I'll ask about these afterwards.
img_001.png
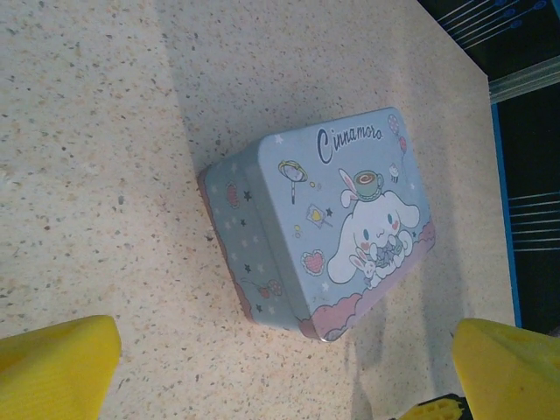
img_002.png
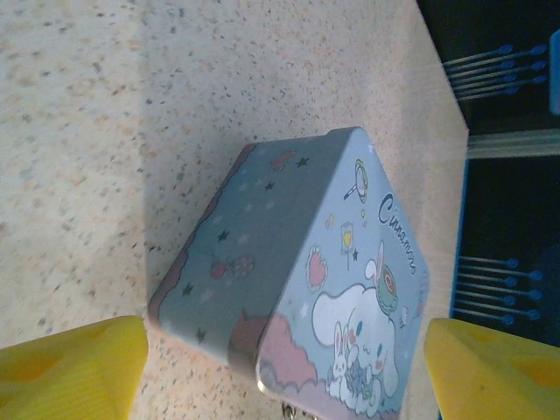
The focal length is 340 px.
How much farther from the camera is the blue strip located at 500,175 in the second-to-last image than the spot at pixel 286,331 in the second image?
597 millimetres

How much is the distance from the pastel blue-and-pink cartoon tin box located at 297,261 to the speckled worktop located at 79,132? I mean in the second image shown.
104 millimetres

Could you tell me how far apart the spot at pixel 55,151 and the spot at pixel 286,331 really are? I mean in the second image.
114 millimetres

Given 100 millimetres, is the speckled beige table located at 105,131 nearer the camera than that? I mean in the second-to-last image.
nope

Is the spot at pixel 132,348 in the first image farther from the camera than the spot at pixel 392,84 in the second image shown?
nope

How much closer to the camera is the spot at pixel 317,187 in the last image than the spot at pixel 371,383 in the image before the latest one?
185 millimetres

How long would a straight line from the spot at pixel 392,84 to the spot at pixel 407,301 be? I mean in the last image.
268 millimetres

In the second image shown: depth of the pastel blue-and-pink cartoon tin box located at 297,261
133 millimetres

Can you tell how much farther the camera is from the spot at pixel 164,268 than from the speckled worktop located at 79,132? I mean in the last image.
33 millimetres

